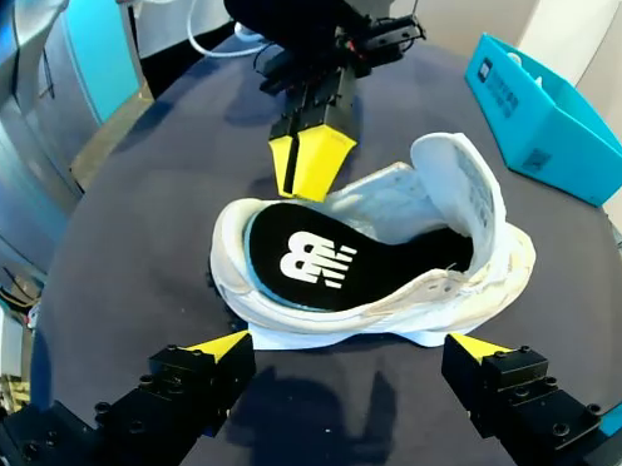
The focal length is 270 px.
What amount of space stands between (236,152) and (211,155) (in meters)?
0.03

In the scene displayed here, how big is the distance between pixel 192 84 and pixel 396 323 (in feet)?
1.75

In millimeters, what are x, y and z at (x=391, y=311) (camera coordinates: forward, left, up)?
(133, -43, -42)

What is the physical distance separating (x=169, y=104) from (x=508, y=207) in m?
0.58

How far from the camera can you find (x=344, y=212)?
7.14 inches

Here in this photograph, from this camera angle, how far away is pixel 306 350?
20.5 cm

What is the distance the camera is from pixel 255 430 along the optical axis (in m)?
0.17

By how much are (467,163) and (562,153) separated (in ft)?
1.20

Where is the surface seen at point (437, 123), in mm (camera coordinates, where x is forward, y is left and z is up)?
(371, -200, 183)

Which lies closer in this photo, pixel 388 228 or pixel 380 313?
pixel 380 313

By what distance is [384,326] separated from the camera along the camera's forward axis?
14.8cm

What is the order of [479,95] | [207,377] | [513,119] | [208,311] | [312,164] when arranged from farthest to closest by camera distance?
[479,95]
[513,119]
[208,311]
[312,164]
[207,377]

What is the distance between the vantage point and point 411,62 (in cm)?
51.0

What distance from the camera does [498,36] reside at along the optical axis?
3.052 ft

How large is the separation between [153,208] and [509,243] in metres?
0.37

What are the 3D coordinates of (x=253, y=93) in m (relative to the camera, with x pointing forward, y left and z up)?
(0.397, 0.103, 0.234)

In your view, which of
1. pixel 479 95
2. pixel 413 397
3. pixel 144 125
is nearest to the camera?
pixel 413 397

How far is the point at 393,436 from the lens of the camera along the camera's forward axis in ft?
0.54

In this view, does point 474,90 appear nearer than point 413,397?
No

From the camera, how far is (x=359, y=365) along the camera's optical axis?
19.8 cm

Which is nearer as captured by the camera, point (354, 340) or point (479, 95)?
point (354, 340)

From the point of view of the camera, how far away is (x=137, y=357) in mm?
192

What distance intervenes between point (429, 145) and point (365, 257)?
0.291 ft
